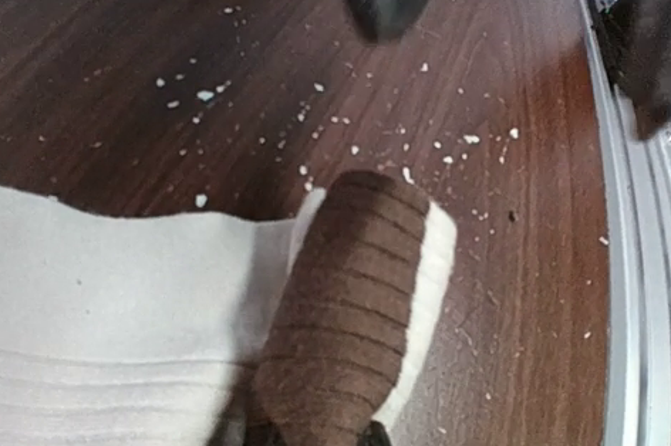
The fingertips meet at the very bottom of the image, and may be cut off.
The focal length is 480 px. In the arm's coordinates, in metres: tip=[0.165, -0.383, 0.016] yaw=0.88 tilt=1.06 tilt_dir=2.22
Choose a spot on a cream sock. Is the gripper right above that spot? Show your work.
Cream sock: at (54, 355)
Going straight down, the gripper lands at: (325, 441)
Gap right in the picture ≈ -0.059 m
Gap up in the picture ≈ 0.012 m
Picture right, in the arm's axes = (cos(yaw), sin(yaw)) = (cos(0.88), sin(0.88)) = (0.637, 0.771)
Picture up, in the arm's axes = (-sin(yaw), cos(yaw)) = (-0.771, 0.637)
Move = gap right × picture right + gap up × picture up = -0.059 × (0.637, 0.771) + 0.012 × (-0.771, 0.637) = (-0.047, -0.038) m
Target = tip + move = (0.165, -0.383) + (-0.047, -0.038) = (0.118, -0.421) m
Length of the move = √((-0.047)² + (-0.038)²) = 0.060 m
Lined up (within 0.02 m)? 0.060 ≥ 0.02, so no
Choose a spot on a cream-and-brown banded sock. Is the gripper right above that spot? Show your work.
Cream-and-brown banded sock: at (344, 351)
Going straight down, the gripper lands at: (325, 441)
Gap right in the picture ≈ -0.004 m
Gap up in the picture ≈ 0.016 m
Picture right, in the arm's axes = (cos(yaw), sin(yaw)) = (cos(0.88), sin(0.88)) = (0.637, 0.771)
Picture up, in the arm's axes = (-sin(yaw), cos(yaw)) = (-0.771, 0.637)
Move = gap right × picture right + gap up × picture up = -0.004 × (0.637, 0.771) + 0.016 × (-0.771, 0.637) = (-0.015, 0.007) m
Target = tip + move = (0.165, -0.383) + (-0.015, 0.007) = (0.150, -0.376) m
Length of the move = √((-0.015)² + 0.007²) = 0.017 m
Lined up (within 0.02 m)? 0.017 < 0.02, so yes
